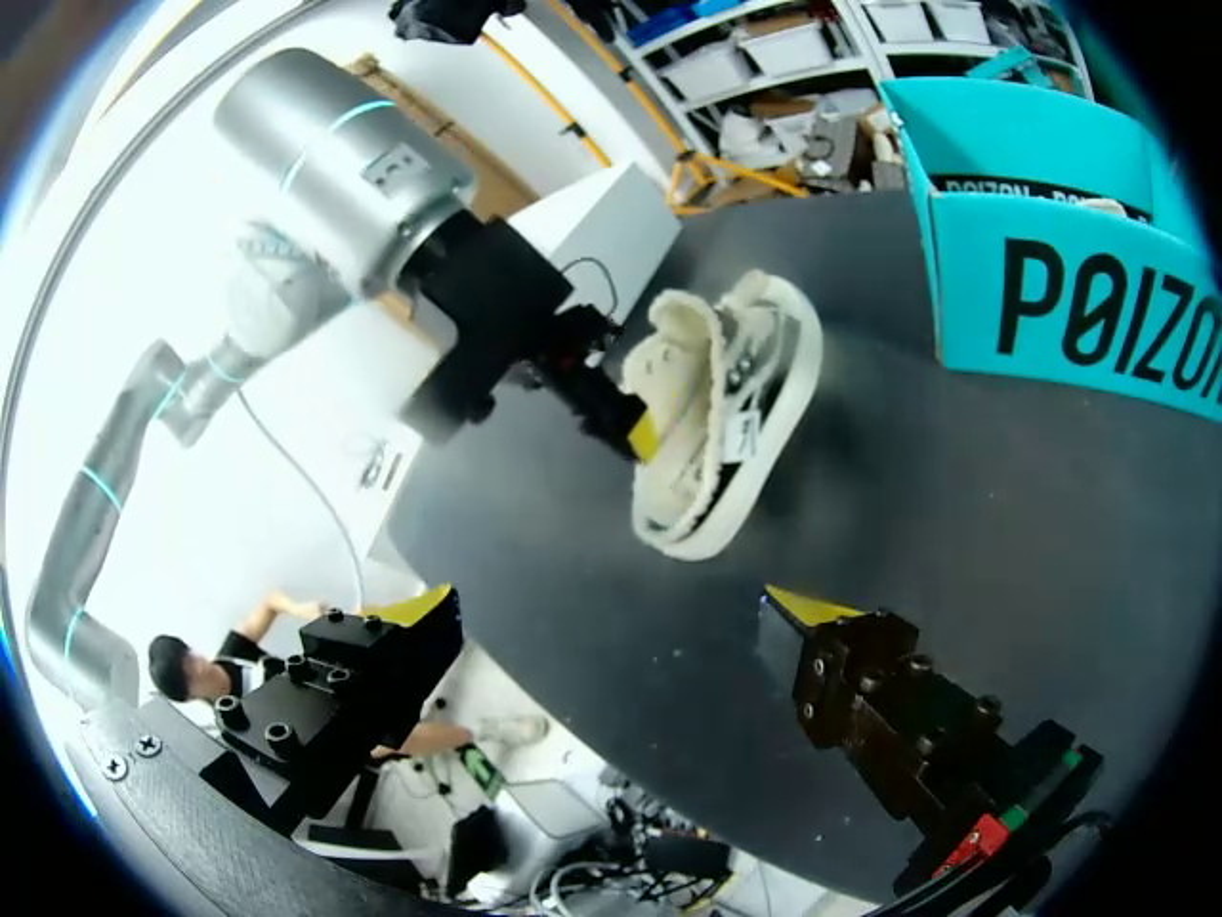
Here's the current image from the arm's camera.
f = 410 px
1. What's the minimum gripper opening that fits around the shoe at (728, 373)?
The physical width of the shoe at (728, 373) comes out to 136 mm.
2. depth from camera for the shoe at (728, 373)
From where the picture was taken, the shoe at (728, 373) is about 253 mm away.
